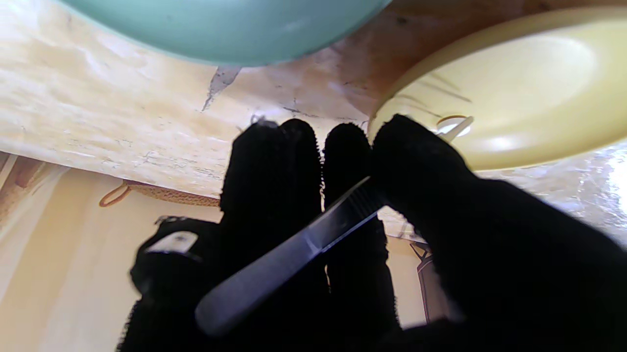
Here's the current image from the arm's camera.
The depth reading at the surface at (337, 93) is 13.1 centimetres.
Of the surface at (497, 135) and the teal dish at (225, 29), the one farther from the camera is the surface at (497, 135).
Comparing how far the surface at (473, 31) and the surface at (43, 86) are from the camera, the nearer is the surface at (473, 31).
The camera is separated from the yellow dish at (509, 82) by 10.0 centimetres.
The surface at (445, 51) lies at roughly 8.1 centimetres from the camera.
